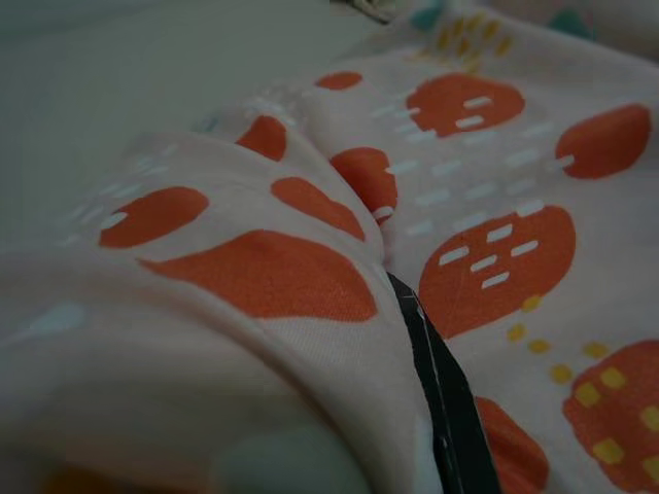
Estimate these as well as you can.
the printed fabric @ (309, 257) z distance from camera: 6.7 centimetres.
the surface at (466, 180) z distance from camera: 11.0 centimetres.
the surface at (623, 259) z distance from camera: 9.6 centimetres.
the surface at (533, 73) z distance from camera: 12.6 centimetres.
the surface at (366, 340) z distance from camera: 6.2 centimetres.
